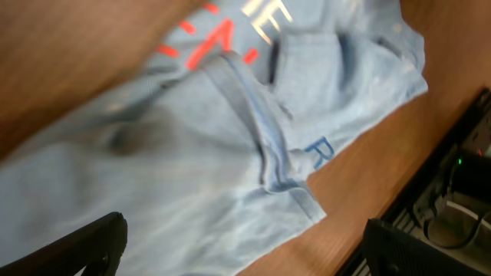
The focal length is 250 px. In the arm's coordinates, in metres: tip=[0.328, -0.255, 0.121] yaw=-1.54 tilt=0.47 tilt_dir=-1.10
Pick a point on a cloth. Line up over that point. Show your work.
Cloth: pixel (189, 152)
Going straight down, the gripper lands at: (185, 148)
Gap right in the picture ≈ 0.003 m
Gap up in the picture ≈ -0.004 m
Picture right, in the arm's axes = (cos(yaw), sin(yaw)) = (cos(-1.54), sin(-1.54)) = (0.031, -1.000)
Picture up, in the arm's axes = (-sin(yaw), cos(yaw)) = (1.000, 0.031)
Move = gap right * picture right + gap up * picture up = 0.003 * (0.031, -1.000) + (-0.004) * (1.000, 0.031) = (-0.004, -0.003) m
New position = tip + move = (0.328, -0.255) + (-0.004, -0.003) = (0.324, -0.258) m
Length of the move = sqrt((-0.004)^2 + (-0.003)^2) = 0.005 m
Lined up before moving (within 0.02 m)? 0.005 < 0.02, so yes
